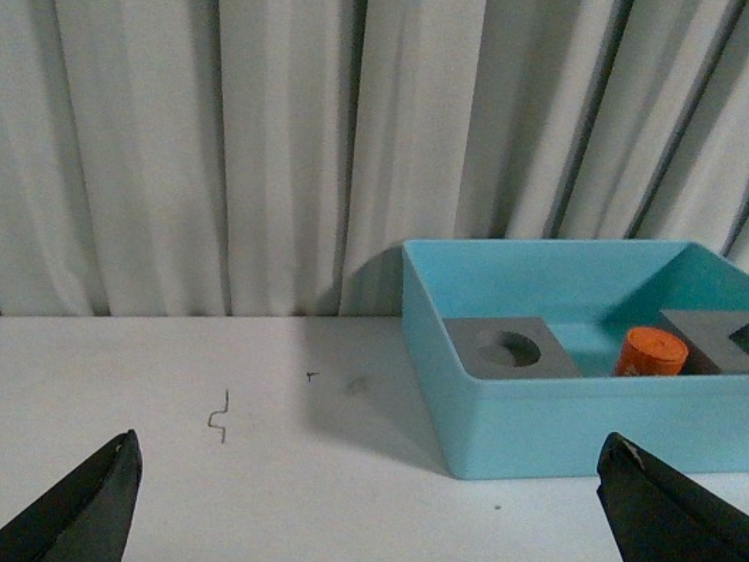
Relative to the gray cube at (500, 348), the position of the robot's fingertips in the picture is lower.
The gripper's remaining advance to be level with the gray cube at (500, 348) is 31 cm.
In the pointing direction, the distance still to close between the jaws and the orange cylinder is 28 cm.
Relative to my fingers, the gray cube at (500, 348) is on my right.
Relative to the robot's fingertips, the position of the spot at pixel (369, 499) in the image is lower.
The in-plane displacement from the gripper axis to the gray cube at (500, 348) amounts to 15 cm right and 18 cm down.
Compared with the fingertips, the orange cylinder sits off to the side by 25 cm right.
